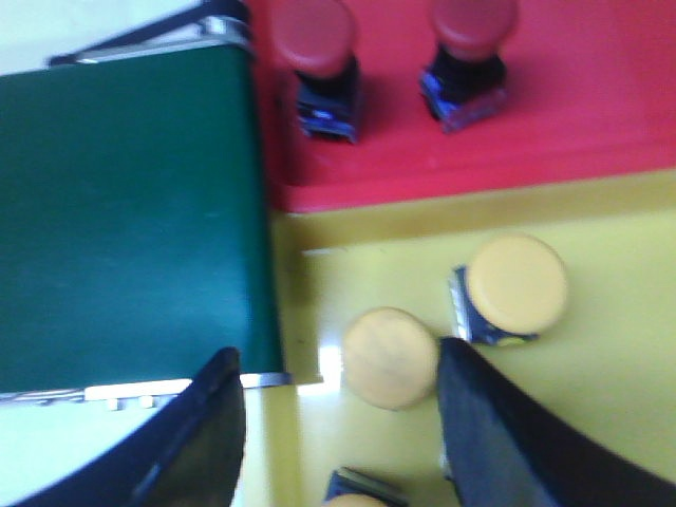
### The red button at (313,31) is fixed in place; which horizontal direction should the red tray at (589,111) be shifted to reach it?
Left

### Please say whether the yellow tray at (602,370) appears left or right of the red button at (313,31) in the photo.
Right

### The red button at (313,31) remains still. In the picture, must the red tray at (589,111) travel down or up to get to it?
Up

### Image-frame direction for moving the large-looking yellow round button at (518,285) into line with the gripper: left or right?
Left

### is the red tray at (589,111) closer to the camera than the large-looking yellow round button at (518,285) or farther? one word please
Farther

